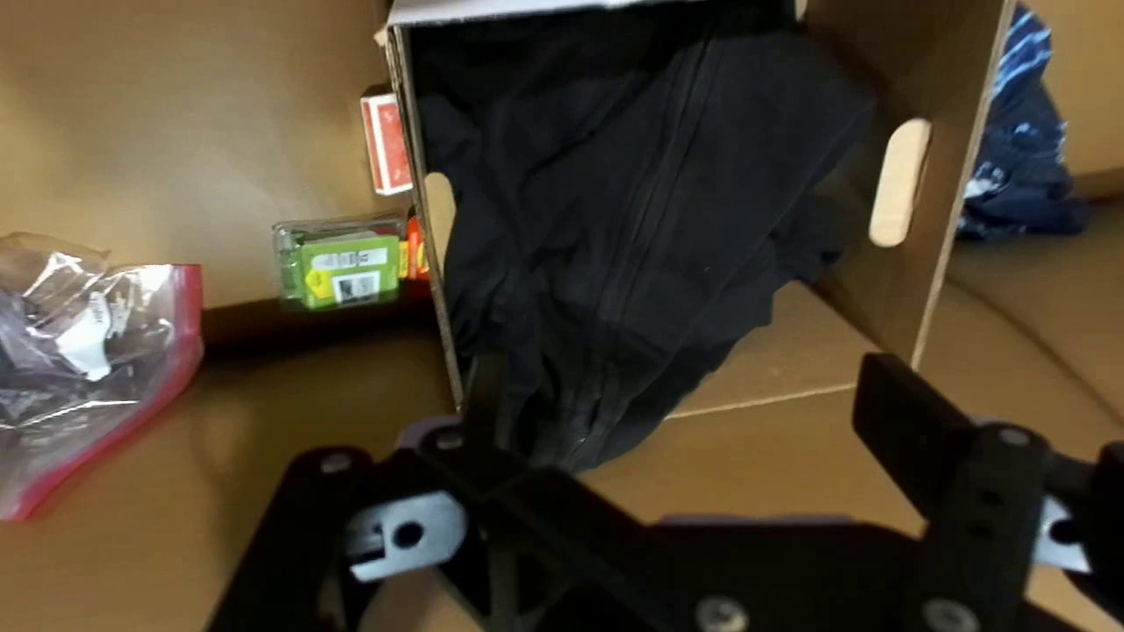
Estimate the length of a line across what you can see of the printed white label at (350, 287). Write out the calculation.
True size: about 4.4 cm
Opposite edges: (333, 289), (379, 285)
Size in the image = sqrt((379 - 333)^2 + (289 - 285)^2) = 46 px
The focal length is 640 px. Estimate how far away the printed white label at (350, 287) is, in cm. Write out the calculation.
Distance from the camera = focal length * true size / size in the image = 640 * 4.4 / 46 = 61.2 cm
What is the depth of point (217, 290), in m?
0.624
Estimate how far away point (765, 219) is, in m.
0.475
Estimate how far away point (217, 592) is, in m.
0.425
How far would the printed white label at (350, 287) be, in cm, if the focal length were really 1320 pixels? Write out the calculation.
Distance from the camera = focal length * true size / size in the image = 1320 * 4.4 / 46 = 126.3 cm
